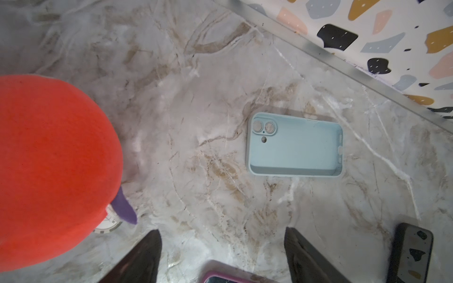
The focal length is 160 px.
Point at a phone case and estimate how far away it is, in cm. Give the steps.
Location: (293, 145)
Edge pixels: (293, 175), (296, 117)
Size in pixels = √((296 − 293)² + (175 − 117)²) = 58 px
True size ≈ 7.6 cm
Distance from the camera = focal length × true size / size in pixels = 160 × 7.6 / 58 = 21.0 cm
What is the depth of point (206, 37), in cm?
19.9
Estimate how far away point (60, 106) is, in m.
0.097
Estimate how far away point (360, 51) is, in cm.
26.0
